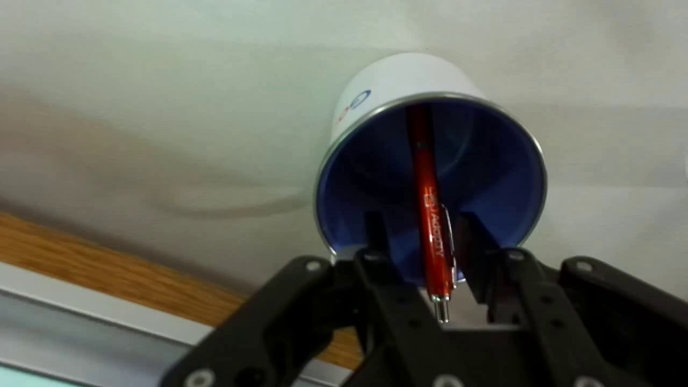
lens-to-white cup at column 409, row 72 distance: 173 millimetres
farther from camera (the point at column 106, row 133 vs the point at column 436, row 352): The point at column 106, row 133
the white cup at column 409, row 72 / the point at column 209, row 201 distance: 158 millimetres
